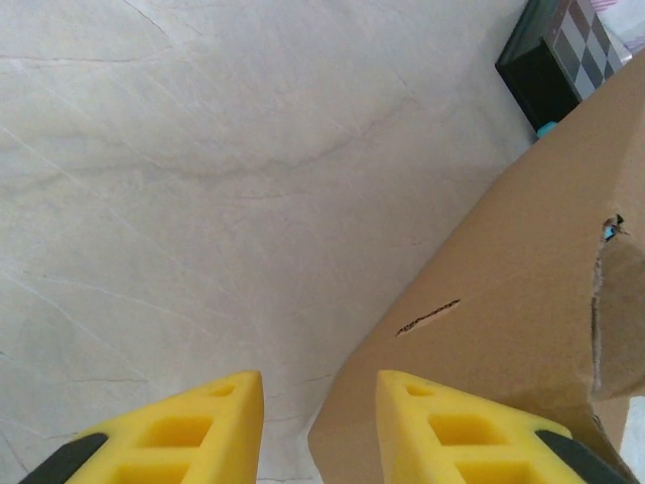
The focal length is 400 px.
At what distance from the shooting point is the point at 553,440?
0.200ft

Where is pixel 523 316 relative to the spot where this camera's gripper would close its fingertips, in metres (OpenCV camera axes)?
(0.052, -0.017, 0.008)

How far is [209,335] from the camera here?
0.529 feet

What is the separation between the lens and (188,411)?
7.1cm

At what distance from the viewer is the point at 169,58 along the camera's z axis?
0.175 m

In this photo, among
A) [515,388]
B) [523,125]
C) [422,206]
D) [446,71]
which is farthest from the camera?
[523,125]

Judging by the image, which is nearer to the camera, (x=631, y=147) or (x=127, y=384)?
(x=631, y=147)

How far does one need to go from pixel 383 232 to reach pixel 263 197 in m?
0.079

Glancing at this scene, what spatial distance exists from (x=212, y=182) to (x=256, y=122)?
0.042 metres

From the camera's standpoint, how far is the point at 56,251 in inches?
5.37

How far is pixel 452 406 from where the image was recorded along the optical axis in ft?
0.236

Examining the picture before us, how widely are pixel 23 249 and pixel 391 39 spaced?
0.828 ft

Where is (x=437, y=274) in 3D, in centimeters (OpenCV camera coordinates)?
(6.1, 1.6, 19.9)

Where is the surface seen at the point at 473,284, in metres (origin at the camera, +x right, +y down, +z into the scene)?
(0.057, 0.015, 0.144)

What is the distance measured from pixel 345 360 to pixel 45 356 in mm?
127

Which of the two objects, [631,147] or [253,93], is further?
[253,93]

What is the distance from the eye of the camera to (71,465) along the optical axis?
0.184ft

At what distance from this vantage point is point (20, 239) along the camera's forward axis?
13.1 centimetres

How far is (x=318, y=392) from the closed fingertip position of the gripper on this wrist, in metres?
0.099

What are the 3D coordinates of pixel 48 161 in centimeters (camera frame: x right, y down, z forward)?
(-9.6, -2.9, 14.0)

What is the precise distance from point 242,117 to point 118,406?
134 millimetres

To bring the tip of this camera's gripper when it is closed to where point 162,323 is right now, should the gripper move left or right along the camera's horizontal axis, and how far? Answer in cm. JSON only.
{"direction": "left", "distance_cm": 6.0}

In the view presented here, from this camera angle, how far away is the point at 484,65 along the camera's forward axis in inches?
13.65

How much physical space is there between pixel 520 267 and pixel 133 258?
136 millimetres

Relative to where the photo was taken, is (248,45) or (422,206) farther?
(422,206)

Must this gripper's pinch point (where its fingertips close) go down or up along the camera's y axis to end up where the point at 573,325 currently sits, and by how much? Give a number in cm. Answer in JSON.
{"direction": "up", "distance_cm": 1.8}

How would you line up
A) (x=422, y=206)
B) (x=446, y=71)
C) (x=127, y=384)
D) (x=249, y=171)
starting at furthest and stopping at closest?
(x=446, y=71), (x=422, y=206), (x=249, y=171), (x=127, y=384)
